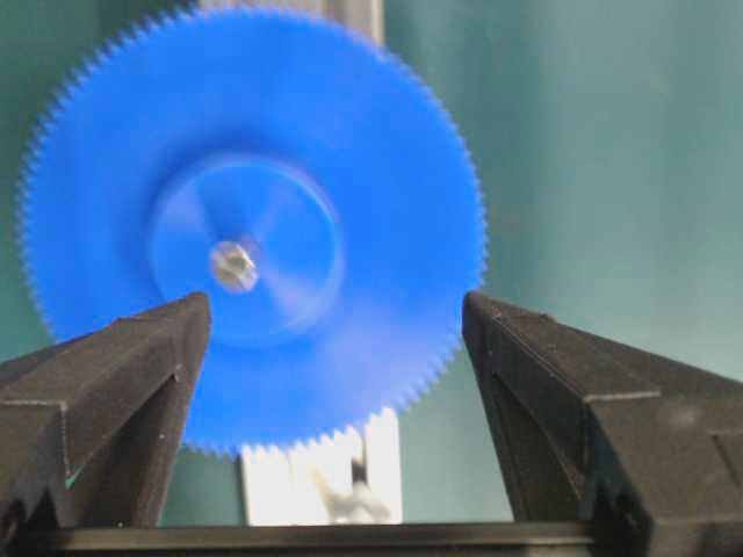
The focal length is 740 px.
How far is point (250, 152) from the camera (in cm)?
23.8
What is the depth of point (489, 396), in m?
0.143
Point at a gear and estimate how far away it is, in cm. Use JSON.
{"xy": [350, 222], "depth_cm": 24.3}
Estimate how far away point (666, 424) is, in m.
0.090
